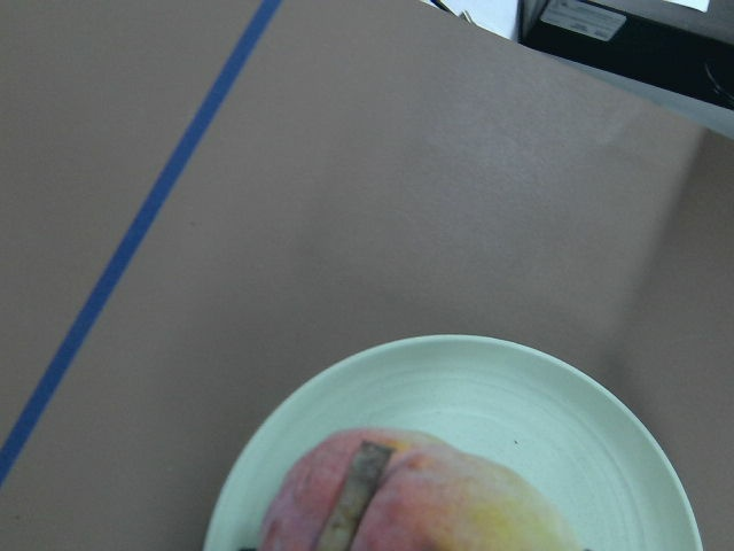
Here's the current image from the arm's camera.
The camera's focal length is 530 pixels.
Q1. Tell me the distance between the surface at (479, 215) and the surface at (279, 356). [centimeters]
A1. roughly 13.2 cm

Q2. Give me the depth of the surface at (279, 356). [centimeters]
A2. roughly 28.1 cm

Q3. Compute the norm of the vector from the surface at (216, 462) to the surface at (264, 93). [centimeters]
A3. roughly 20.1 cm

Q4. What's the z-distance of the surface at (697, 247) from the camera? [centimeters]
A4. roughly 28.6 cm

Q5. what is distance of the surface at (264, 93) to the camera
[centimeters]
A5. roughly 29.7 cm

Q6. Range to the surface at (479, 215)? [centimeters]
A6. roughly 28.9 cm

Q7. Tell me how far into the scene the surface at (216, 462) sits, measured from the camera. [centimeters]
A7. roughly 27.4 cm

